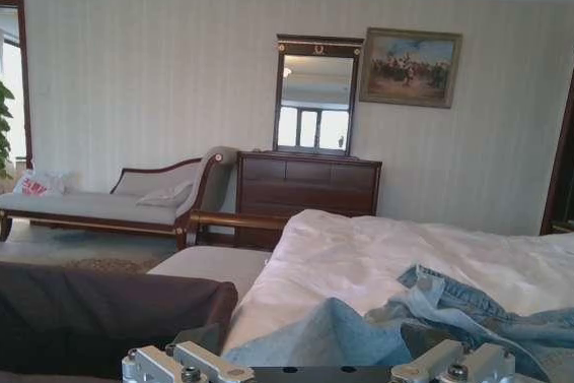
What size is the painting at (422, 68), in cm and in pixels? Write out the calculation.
True size ~ 79.9 cm
Endpoints: (363, 63), (456, 71)
Apparent size = sqrt((456 - 363)**2 + (71 - 63)**2) = 93 px
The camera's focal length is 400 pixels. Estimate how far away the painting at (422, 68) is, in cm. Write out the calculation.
Distance from the camera = focal length * true size / apparent size = 400 * 79.9 / 93 = 343.7 cm
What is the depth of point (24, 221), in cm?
395.3
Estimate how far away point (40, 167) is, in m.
3.835
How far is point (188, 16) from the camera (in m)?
3.482
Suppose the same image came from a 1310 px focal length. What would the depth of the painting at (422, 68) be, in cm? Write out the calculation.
Distance from the camera = focal length * true size / apparent size = 1310 * 79.9 / 93 = 1125.5 cm
